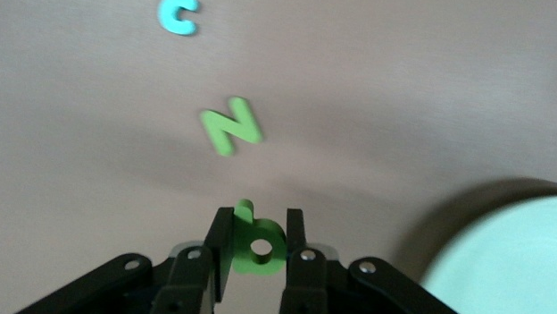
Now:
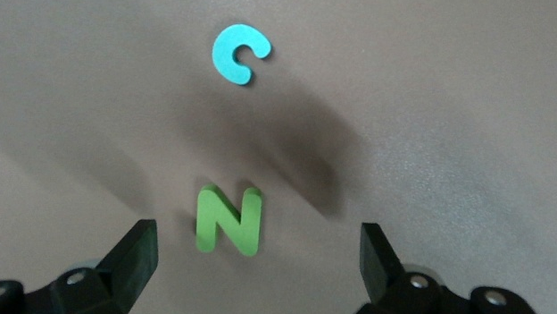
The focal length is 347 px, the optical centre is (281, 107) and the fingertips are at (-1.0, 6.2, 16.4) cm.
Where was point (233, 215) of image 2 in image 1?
[231, 119]
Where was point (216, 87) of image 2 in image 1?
[176, 44]
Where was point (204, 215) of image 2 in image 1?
[211, 129]
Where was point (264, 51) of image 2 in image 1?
[194, 6]
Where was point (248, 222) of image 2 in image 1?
[244, 119]
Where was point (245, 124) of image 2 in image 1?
[206, 59]
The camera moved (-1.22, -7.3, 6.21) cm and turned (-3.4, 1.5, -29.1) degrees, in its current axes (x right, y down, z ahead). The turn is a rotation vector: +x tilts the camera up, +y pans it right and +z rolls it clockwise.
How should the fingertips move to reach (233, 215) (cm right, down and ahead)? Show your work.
In image 1: (231, 119)
Lens distortion: small
Corrected for the turn = (231, 119) rotated by (3.4, -1.5, 29.1) degrees = (228, 71)
Shift in y = 71 - 215 = -144 px
Pixels from centre = 71 - 107 = -36 px
Depth = (focal length * move down - pixels from centre * move ahead) / shift = (347 * (-7.3) - (-36) * 6.21) / (-144) = (-2533.1 - (-223.56)) / (-144) = -2309.54 / (-144) = 16.0 cm
Right of the camera = (x - centre x) * depth / focal length = (233 - 281) * 16.0 / 347 = -2.2 cm
Down from the camera = (y - centre y) * depth / focal length = (215 - 107) * 16.0 / 347 = 5.0 cm
From the fingertips = (right, down, depth) - fingertips = (-2.2, 5.0, 16.0) - (-1.0, 6.2, 16.4) = (-1.2, -1.2, -0.4) cm
Between the fingers? maybe
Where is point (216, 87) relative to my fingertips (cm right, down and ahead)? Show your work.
In image 1: (176, 44)
Lens distortion: small
Corrected for the turn = (176, 44) rotated by (3.4, -1.5, 29.1) degrees = (215, -24)
Shift in y = -24 - 87 = -111 px
Pixels from centre = -24 - 107 = -131 px
Depth = (focal length * move down - pixels from centre * move ahead) / shift = (347 * (-7.3) - (-131) * 6.21) / (-111) = (-2533.1 - (-813.51)) / (-111) = -1719.59 / (-111) = 15.5 cm
Right of the camera = (x - centre x) * depth / focal length = (216 - 281) * 15.5 / 347 = -2.9 cm
Down from the camera = (y - centre y) * depth / focal length = (87 - 107) * 15.5 / 347 = -0.9 cm
From the fingertips = (right, down, depth) - fingertips = (-2.9, -0.9, 15.5) - (-1.0, 6.2, 16.4) = (-1.9, -7.1, -0.9) cm
Between the fingers? no
